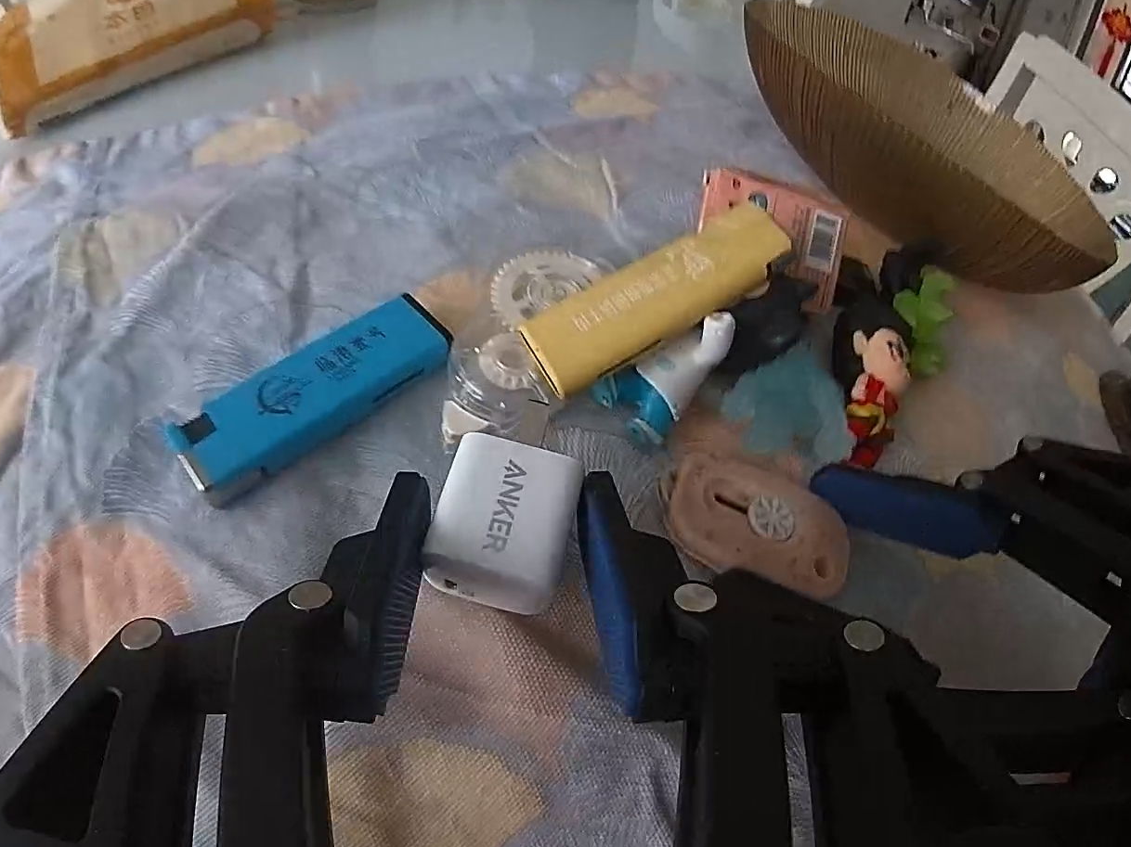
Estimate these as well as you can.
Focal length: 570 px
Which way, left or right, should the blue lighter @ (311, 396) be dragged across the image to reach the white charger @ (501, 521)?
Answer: Right.
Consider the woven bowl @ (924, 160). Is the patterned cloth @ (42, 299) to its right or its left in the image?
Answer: Left.
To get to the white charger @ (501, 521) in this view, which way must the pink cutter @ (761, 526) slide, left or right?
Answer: Left.
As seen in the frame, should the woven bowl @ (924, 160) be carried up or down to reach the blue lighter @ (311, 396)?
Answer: Down.
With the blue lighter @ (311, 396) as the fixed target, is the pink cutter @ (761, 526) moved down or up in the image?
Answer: Up.
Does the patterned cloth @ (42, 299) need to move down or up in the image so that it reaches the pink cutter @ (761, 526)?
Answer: Down.
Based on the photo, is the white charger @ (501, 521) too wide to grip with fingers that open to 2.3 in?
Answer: No.
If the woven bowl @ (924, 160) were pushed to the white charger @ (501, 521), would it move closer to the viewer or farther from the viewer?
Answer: Closer.
